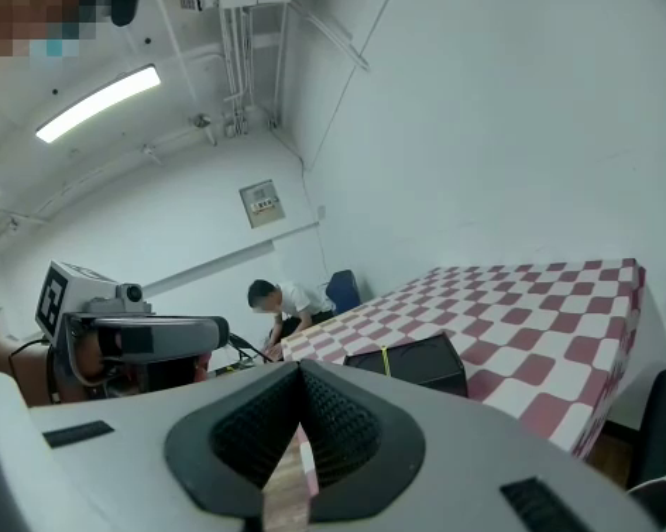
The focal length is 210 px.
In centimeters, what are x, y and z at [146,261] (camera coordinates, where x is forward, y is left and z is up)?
(214.5, 240.7, 3.1)

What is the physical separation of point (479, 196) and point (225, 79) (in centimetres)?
272.2

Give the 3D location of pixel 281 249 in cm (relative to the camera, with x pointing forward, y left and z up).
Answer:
(275.7, 68.0, 22.4)

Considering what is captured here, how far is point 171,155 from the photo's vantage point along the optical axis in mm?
2209

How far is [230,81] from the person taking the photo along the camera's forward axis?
5.326 ft

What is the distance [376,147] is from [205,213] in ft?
7.286

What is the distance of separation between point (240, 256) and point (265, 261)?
346 mm

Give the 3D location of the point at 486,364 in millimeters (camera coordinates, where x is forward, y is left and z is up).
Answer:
(400, -335, -212)

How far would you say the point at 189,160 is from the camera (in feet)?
7.548

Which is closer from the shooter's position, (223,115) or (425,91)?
(425,91)

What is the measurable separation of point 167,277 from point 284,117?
107.21 inches

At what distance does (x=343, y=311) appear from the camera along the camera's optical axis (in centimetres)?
227.5

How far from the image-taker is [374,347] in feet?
2.186

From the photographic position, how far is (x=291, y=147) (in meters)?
2.745

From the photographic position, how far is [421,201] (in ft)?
3.889

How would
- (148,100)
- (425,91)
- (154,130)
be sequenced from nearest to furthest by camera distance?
(425,91)
(148,100)
(154,130)

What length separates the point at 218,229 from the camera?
245.6 centimetres

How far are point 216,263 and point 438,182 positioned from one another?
2573mm

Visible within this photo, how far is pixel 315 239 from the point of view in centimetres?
289.5

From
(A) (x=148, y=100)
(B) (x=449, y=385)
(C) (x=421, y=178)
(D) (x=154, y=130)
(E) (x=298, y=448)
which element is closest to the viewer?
(B) (x=449, y=385)

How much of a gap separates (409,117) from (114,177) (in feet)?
11.767

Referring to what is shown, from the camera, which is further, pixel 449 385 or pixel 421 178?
pixel 421 178

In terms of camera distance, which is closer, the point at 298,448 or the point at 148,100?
the point at 298,448
